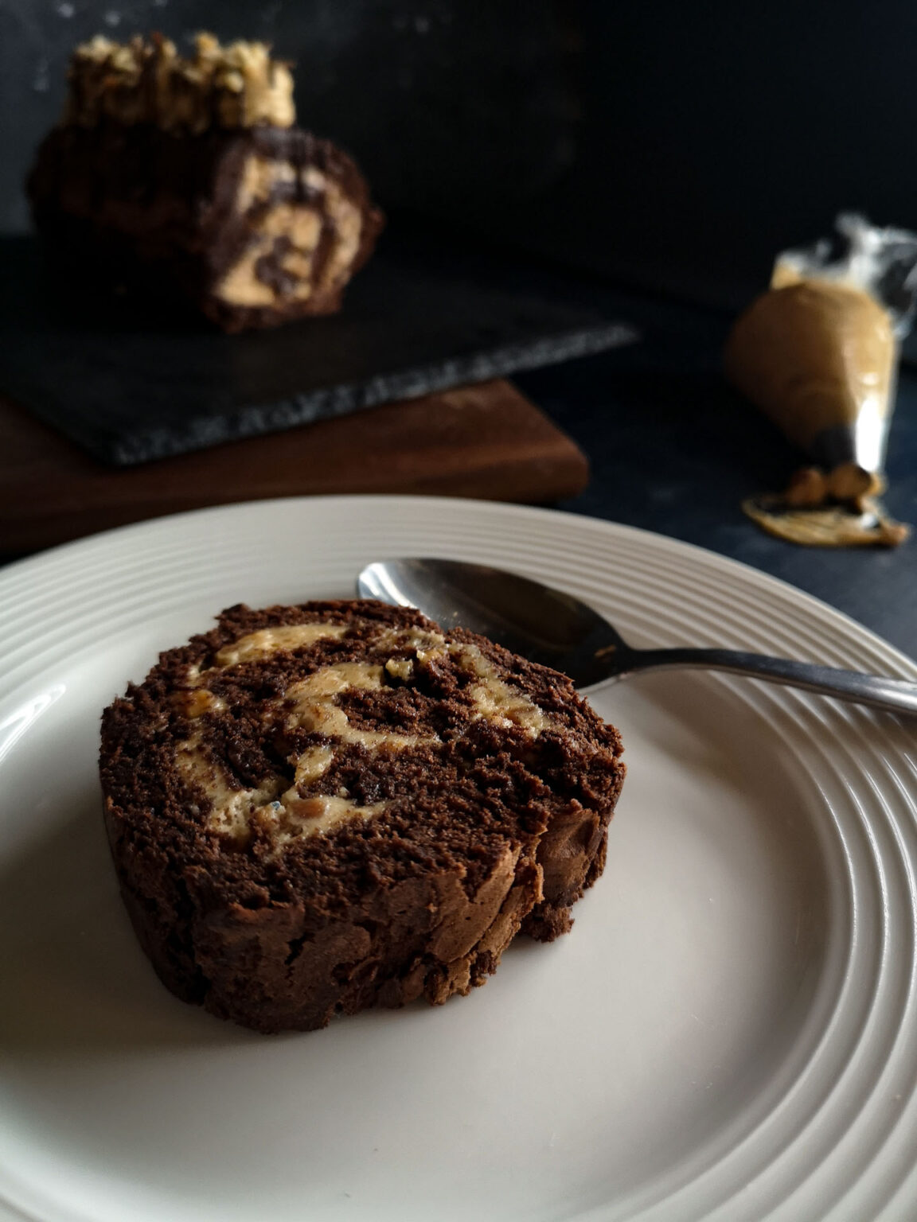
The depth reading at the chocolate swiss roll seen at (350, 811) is twelve inches.
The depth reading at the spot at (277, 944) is eleven inches.
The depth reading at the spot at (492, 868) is twelve inches.
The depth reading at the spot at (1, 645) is fourteen inches.
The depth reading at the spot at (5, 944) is twelve inches.
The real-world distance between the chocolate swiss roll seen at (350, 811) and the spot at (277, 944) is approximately one inch.
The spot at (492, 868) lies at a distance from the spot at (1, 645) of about five inches.
